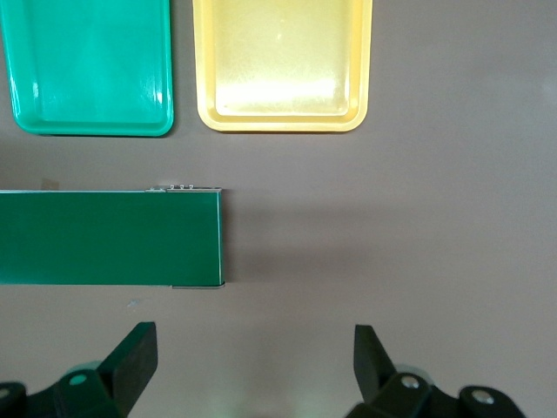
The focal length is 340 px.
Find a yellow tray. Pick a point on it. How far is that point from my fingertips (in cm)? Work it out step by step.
Where the fingertips would meet: pixel (258, 333), depth: about 16.4 cm
Yellow tray: pixel (278, 61), depth: about 53.4 cm
Ahead = object depth - fingertip depth = 53.4 - 16.4 = 37.0 cm
Right of the fingertips: about 0.8 cm
Down from the fingertips: about -29.7 cm
Total distance = sqrt(ahead^2 + right^2 + down^2) = sqrt(37.0^2 + 0.8^2 + (-29.7)^2) = 47.5 cm
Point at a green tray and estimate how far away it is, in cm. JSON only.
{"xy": [88, 70], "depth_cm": 53.6}
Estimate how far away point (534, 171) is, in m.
0.568
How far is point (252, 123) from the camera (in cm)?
53.2
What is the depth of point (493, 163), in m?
0.565
